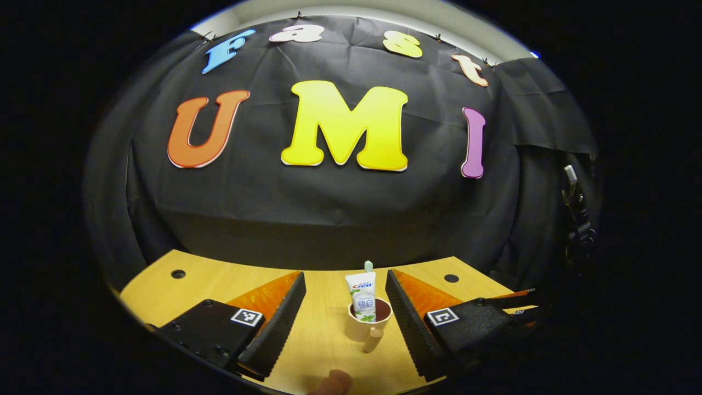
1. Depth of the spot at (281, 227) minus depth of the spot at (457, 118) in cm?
-10 centimetres
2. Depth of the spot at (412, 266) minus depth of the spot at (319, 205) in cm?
9 centimetres
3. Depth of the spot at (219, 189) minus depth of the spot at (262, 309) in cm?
34 centimetres
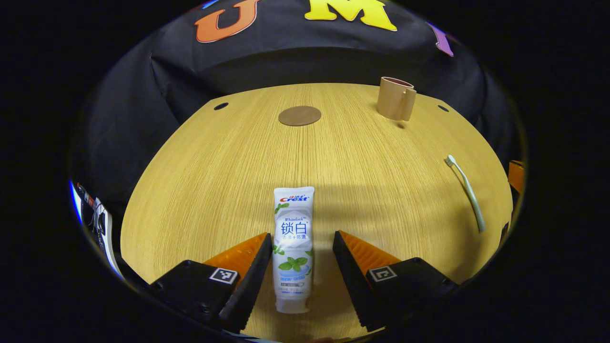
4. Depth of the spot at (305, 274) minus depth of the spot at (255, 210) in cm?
-6 centimetres
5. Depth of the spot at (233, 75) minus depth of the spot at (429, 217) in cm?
35 centimetres
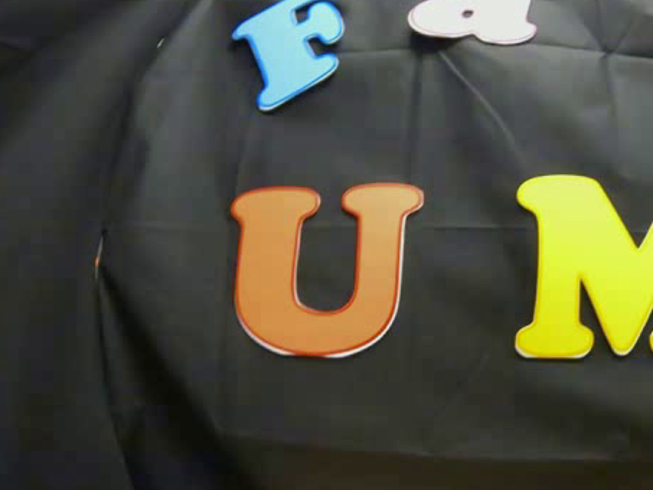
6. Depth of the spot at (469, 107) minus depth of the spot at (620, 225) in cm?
17 centimetres
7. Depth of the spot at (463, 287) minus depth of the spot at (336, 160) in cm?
-15 centimetres
